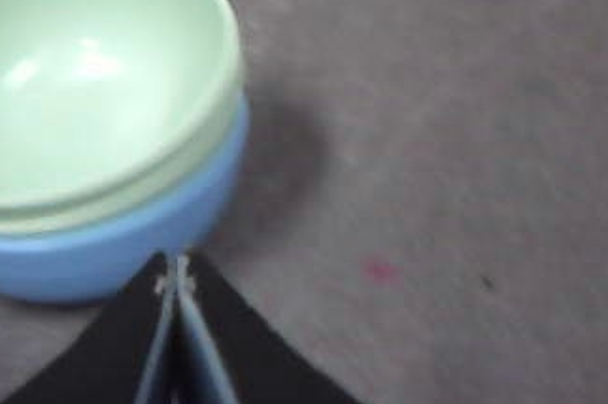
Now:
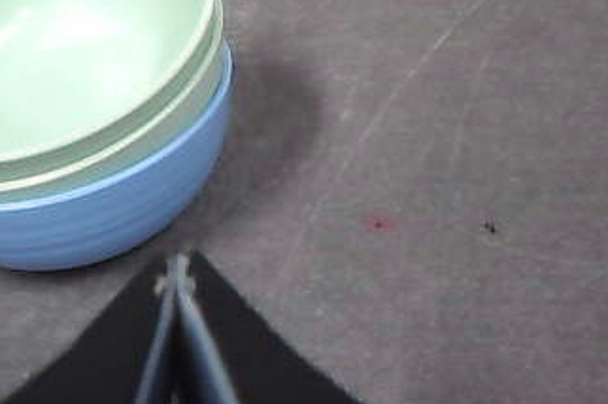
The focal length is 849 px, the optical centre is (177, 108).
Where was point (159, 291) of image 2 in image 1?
on the gripper
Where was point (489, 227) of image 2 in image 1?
[486, 281]
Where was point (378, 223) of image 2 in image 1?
[379, 272]
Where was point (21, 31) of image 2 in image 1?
[39, 60]
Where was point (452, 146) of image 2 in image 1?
[454, 198]
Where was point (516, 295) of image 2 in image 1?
[510, 354]
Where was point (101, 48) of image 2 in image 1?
[115, 81]
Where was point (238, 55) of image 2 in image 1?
[248, 91]
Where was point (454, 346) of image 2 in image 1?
[447, 402]
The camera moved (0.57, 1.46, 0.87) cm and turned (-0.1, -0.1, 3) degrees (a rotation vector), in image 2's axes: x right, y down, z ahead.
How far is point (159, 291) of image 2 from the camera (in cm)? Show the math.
Same point in image 1: it moves with the camera, so can't triangulate
Depth by eye ≈ 11.3 cm
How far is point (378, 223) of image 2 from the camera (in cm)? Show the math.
Same point in image 1: (379, 272)
Lens distortion: small
With the camera's turn undone = (379, 272) rotated by (0.1, 0.1, -3) degrees = (389, 260)
Disparity in y = 260 - 223 = 37 px
Pixels from centre = 260 - 108 = 152 px
Depth = (focal length * move down - pixels from centre * move ahead) / disparity = (849 * 1.46 - 152 * 0.87) / 37 = (1239.54 - 132.24) / 37 = 1107.3 / 37 = 29.9 cm
